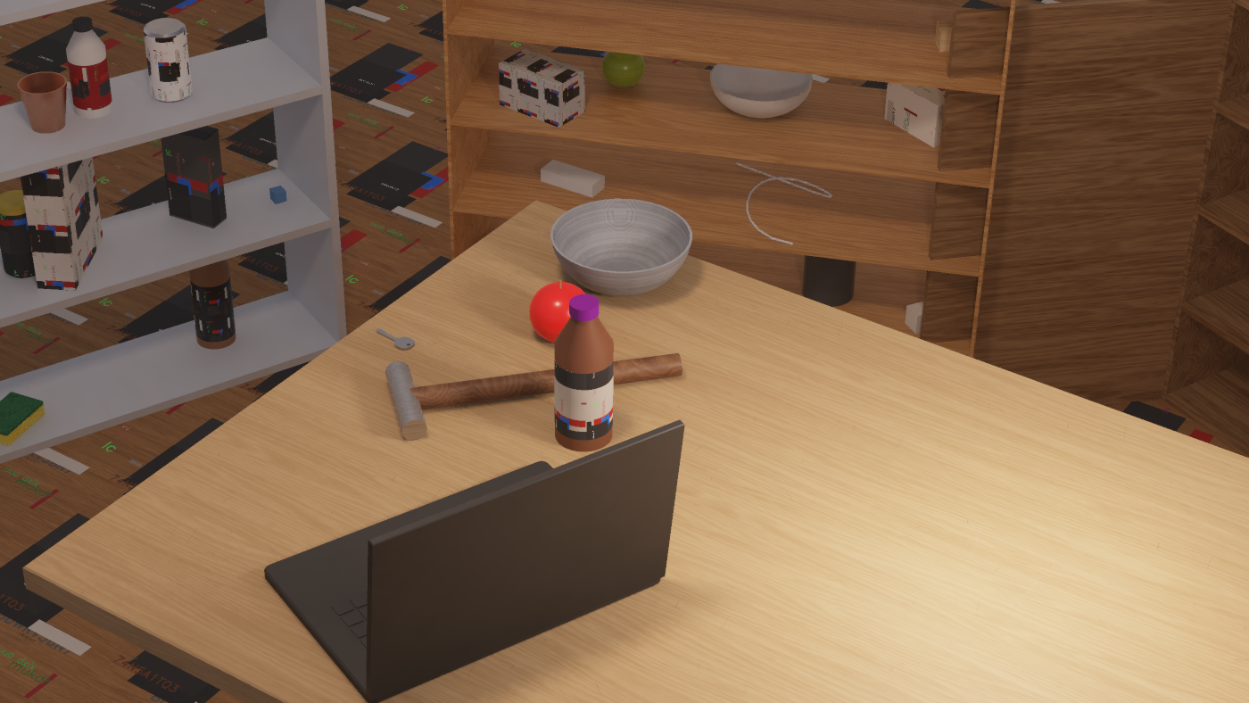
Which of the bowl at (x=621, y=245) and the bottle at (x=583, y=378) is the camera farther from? the bowl
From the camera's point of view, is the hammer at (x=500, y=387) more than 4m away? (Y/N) N
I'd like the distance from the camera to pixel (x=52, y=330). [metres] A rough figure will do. approximately 4.1m
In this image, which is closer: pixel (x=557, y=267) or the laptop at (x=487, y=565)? the laptop at (x=487, y=565)
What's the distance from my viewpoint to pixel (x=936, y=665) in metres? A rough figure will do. approximately 2.1m
